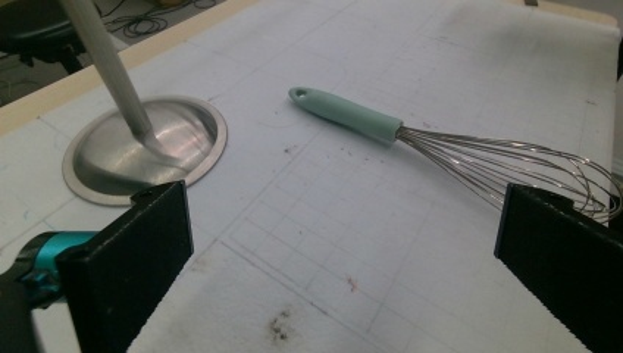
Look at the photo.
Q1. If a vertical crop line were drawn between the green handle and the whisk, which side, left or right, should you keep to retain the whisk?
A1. right

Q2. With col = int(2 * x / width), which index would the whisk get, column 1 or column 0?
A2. column 1

